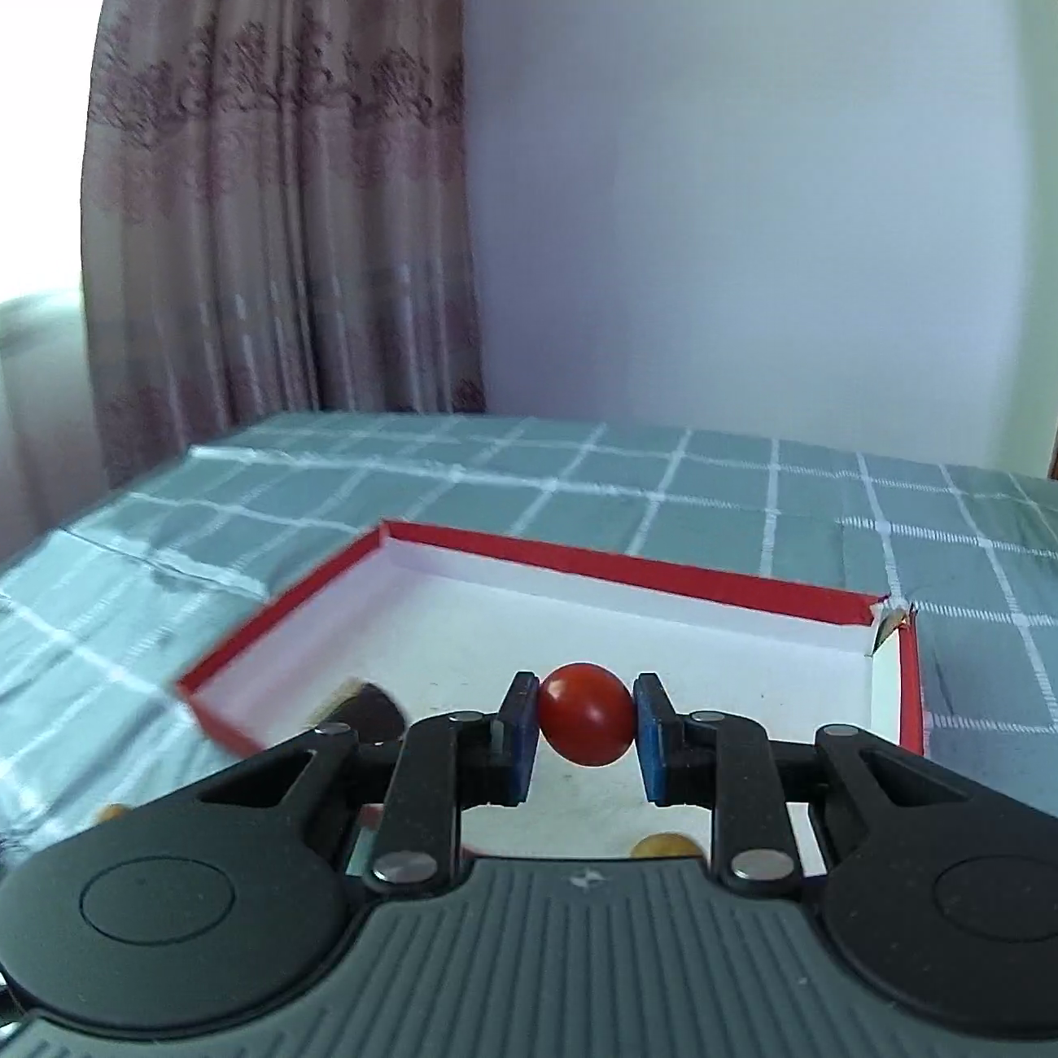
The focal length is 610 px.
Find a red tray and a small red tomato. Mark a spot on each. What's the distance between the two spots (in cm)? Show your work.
Red tray: at (674, 573), depth: about 32.8 cm
Small red tomato: at (584, 725), depth: about 11.9 cm
Difference in the image plane: about 5.2 cm
Depth difference = 32.8 - 11.9 = 20.9 cm
Straight-line distance = sqrt(difference in the image plane^2 + depth difference^2) = sqrt(5.2^2 + 20.9^2) = 21.5 cm
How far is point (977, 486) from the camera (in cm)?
50.6
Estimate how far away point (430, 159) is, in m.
1.124
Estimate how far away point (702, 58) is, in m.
0.825
